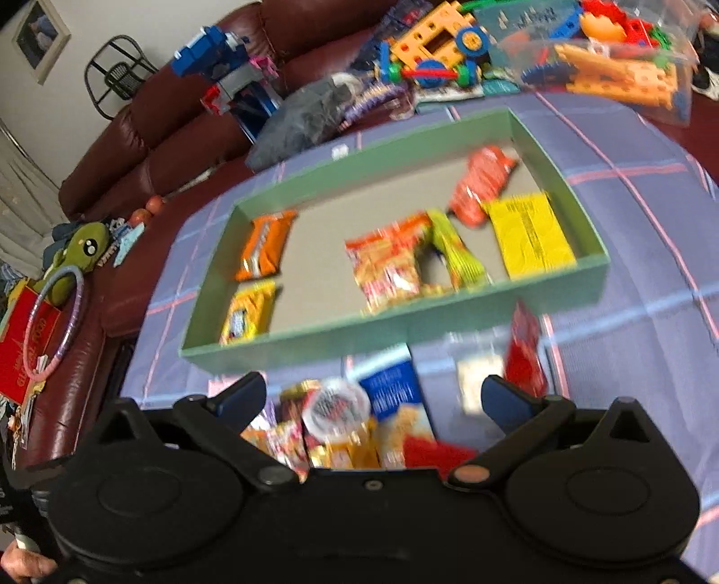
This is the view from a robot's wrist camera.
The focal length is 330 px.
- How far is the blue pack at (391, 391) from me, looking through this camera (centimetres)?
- 24.0 centimeters.
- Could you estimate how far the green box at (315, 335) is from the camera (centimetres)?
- 25.1 centimeters.
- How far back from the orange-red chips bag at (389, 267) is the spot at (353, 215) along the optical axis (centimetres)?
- 14.0 centimeters.
